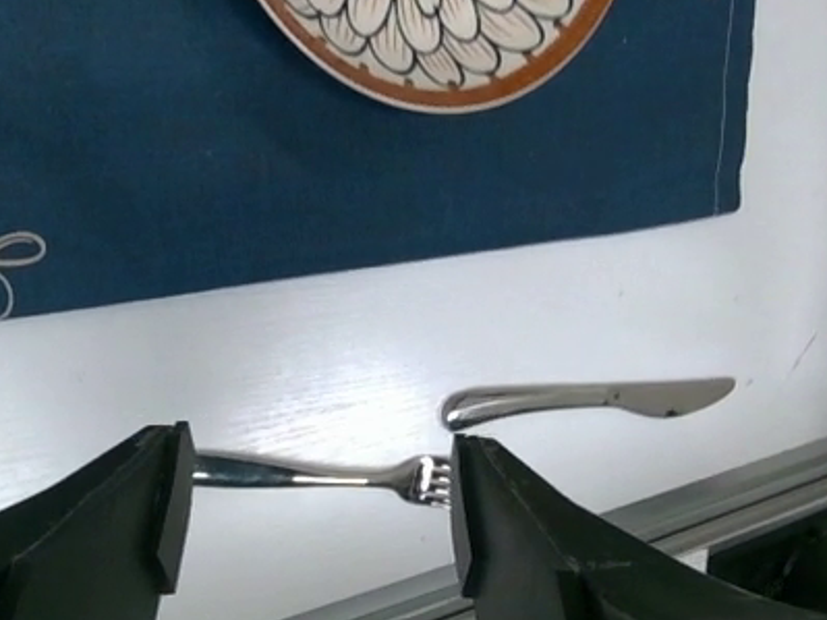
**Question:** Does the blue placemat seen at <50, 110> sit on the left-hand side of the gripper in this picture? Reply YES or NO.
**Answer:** YES

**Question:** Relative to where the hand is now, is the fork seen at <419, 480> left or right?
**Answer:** right

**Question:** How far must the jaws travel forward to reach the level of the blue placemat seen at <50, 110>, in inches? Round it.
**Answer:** approximately 7 in

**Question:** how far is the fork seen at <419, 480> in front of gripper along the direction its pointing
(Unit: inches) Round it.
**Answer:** approximately 5 in

